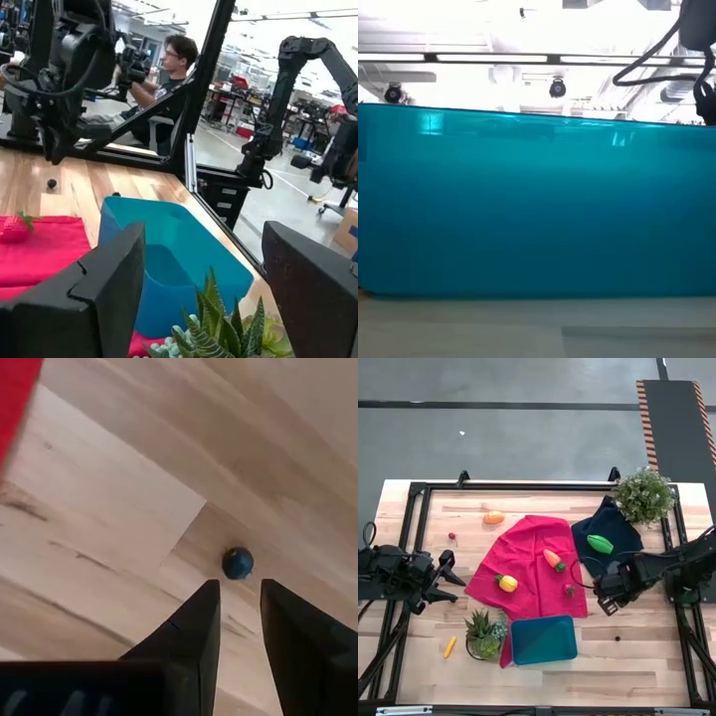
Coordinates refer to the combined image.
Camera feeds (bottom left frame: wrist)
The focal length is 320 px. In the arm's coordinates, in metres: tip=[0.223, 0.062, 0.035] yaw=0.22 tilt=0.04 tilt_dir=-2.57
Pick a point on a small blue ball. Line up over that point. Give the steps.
Small blue ball: pixel (237, 563)
Going straight down, the gripper lands at: (240, 538)
Offset right in the image ≈ -0.002 m
Offset up in the image ≈ -0.008 m
Image right, in the arm's axes = (cos(yaw), sin(yaw)) = (cos(0.22), sin(0.22)) = (0.976, 0.218)
Image up, in the arm's axes = (-sin(yaw), cos(yaw)) = (-0.218, 0.976)
Move = offset right · image right + offset up · image up = -0.002 · (0.976, 0.218) + (-0.008) · (-0.218, 0.976) = (0.000, -0.008) m
Target = tip + move = (0.223, 0.062) + (0.000, -0.008) = (0.223, 0.054) m
Distance to move = √(0.000² + (-0.008)²) = 0.008 m
Lined up to begin with (within 0.02 m)? 0.008 < 0.02, so yes
